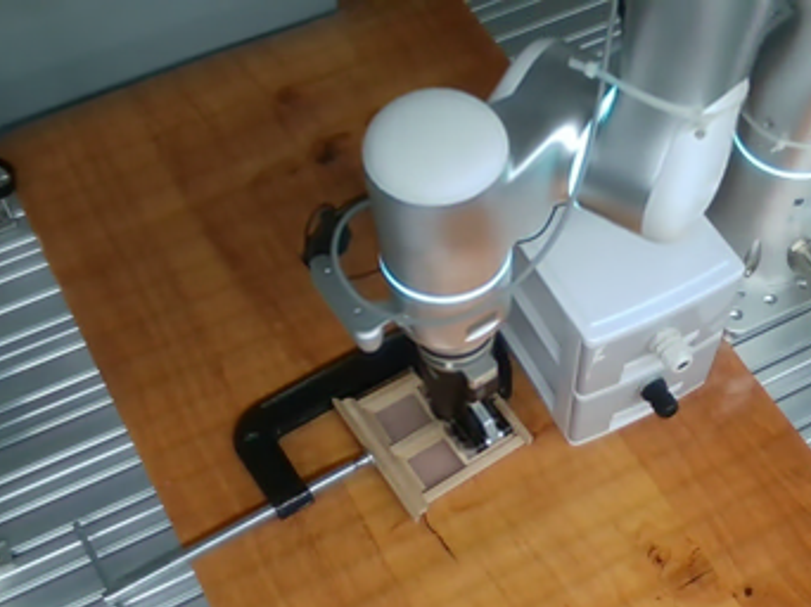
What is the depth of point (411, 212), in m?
0.71
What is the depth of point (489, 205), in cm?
72.7
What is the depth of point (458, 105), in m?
0.68
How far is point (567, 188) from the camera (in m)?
0.78
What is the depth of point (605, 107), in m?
0.75
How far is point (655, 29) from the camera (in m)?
0.69
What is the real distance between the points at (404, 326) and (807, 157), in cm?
46.1
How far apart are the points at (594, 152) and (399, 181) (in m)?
0.15
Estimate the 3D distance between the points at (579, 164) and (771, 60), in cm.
34.4
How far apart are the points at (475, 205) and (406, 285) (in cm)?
10.3
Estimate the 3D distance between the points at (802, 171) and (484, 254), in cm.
45.2
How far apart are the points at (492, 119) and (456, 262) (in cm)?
11.3
